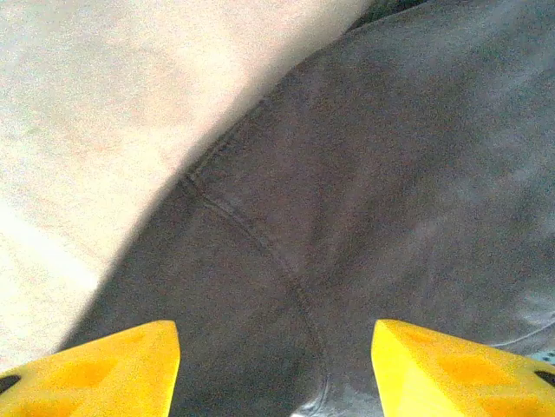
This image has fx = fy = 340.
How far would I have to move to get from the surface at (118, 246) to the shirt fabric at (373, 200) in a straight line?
6 inches
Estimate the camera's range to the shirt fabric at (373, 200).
8 inches
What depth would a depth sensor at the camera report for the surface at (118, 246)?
6 inches
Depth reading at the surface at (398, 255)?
9 inches
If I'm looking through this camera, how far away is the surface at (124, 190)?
6 inches
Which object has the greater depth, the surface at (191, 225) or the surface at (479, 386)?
The surface at (191, 225)
